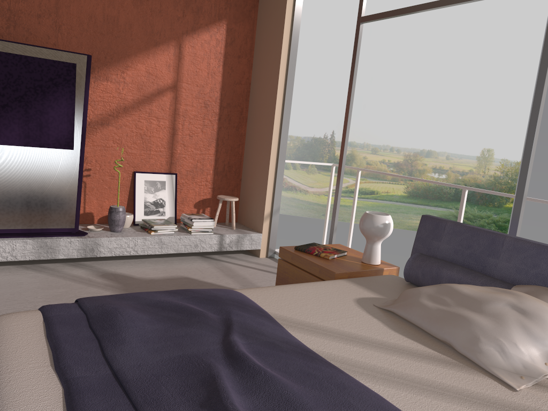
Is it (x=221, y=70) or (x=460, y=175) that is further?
(x=460, y=175)

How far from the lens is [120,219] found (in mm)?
4464

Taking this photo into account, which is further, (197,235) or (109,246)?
(197,235)

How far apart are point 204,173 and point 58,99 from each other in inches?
69.0

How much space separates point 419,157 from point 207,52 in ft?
58.0

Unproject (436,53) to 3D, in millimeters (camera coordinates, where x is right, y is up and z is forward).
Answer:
(7048, 6562, 20525)

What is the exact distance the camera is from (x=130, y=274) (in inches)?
165

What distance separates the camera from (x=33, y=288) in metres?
3.60

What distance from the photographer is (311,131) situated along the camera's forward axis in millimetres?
21641

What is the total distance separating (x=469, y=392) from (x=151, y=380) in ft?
3.41

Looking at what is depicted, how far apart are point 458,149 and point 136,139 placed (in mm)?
18838

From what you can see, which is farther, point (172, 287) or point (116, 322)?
point (172, 287)

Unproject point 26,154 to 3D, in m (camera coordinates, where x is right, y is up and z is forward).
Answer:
(-2.04, 0.42, 3.92)

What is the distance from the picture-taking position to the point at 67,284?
12.4 feet

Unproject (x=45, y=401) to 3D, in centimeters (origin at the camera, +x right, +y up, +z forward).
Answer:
(-62, -53, 130)

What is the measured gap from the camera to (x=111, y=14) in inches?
176

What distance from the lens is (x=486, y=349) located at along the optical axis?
1808mm

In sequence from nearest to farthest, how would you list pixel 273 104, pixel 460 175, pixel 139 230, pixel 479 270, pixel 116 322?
pixel 116 322 → pixel 479 270 → pixel 139 230 → pixel 273 104 → pixel 460 175

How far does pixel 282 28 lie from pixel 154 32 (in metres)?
1.29

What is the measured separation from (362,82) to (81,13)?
59.2 feet

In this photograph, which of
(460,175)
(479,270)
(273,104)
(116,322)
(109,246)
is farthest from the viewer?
(460,175)

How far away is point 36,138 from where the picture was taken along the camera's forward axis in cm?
394

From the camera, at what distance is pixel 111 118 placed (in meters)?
4.66
